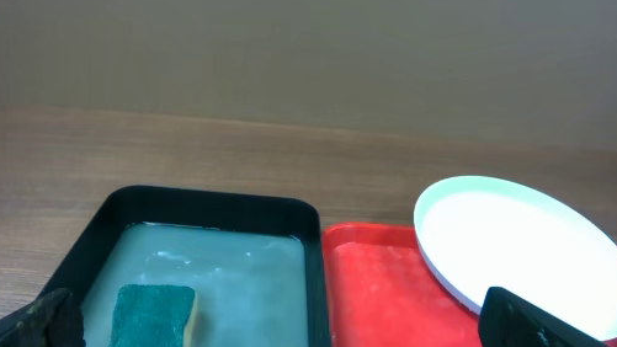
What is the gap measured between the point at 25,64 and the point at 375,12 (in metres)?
0.515

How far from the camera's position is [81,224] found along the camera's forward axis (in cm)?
36.9

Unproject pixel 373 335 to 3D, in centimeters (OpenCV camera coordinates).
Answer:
(4.8, 12.2, 30.4)

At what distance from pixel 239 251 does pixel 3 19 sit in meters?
0.497

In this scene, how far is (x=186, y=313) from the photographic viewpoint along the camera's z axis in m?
0.264

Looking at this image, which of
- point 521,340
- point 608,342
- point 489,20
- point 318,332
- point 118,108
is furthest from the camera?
point 118,108

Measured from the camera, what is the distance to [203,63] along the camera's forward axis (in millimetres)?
571

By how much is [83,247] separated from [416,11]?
48.8cm

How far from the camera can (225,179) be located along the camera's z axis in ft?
1.552

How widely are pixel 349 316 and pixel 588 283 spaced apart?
0.225 metres

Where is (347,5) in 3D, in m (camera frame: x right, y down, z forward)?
(0.052, -0.225, 0.536)

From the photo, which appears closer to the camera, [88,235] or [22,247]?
[88,235]

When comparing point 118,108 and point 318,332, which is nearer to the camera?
point 318,332

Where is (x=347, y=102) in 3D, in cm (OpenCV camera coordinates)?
(5.8, -10.7, 60.9)

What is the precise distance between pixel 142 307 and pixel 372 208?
0.891ft

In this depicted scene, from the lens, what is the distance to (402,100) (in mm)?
611

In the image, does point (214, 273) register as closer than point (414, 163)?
Yes

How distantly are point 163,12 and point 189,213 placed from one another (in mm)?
315

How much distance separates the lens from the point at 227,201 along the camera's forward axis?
37.1 centimetres

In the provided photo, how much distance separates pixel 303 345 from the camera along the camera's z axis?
0.287 m

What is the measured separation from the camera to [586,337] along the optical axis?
0.237ft

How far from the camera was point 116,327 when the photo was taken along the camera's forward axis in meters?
0.246

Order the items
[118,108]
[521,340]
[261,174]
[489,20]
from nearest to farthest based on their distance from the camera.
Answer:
[521,340]
[261,174]
[489,20]
[118,108]
